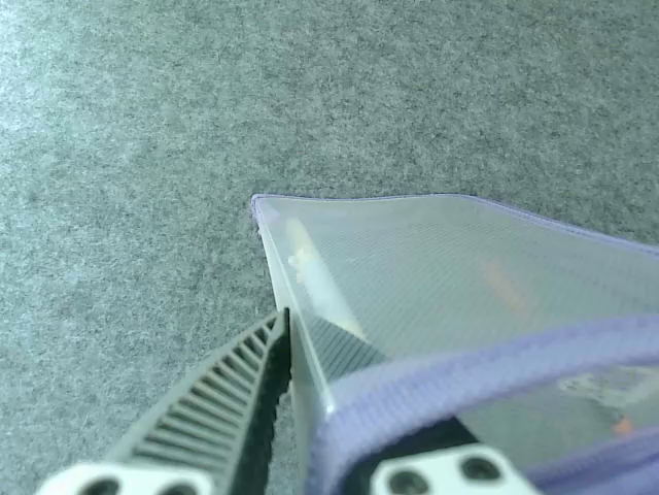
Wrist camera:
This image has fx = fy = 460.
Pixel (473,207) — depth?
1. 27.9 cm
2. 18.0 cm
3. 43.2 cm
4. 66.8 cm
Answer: 1
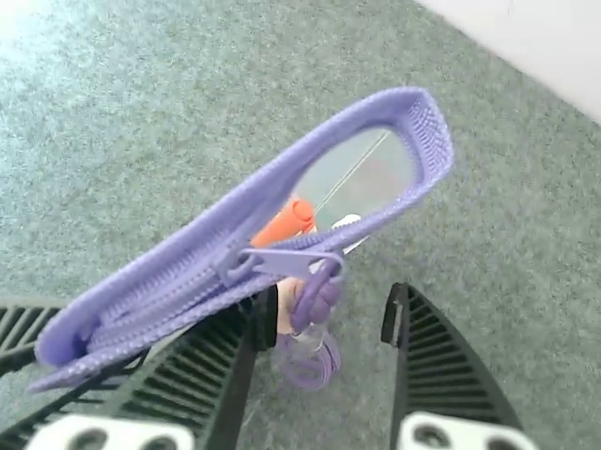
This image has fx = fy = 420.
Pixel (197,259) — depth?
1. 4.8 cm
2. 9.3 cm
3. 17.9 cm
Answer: 2
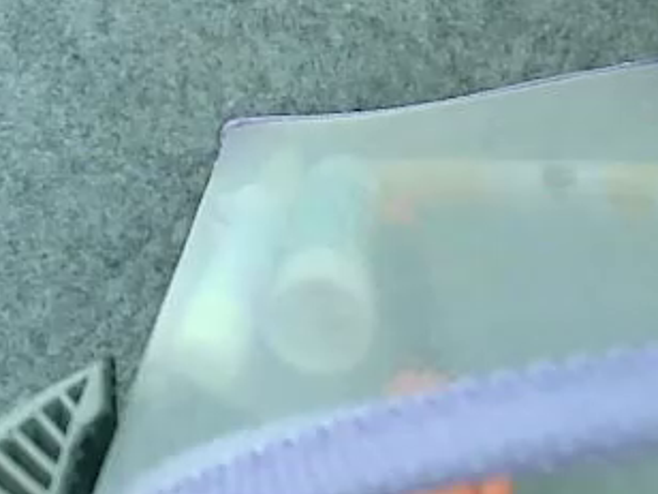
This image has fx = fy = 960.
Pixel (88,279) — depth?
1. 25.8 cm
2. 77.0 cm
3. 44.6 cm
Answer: 1
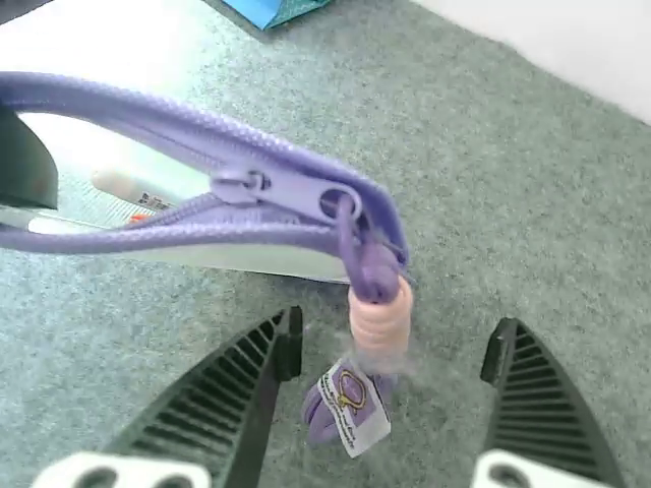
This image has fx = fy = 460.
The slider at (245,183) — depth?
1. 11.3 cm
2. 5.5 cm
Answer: 1
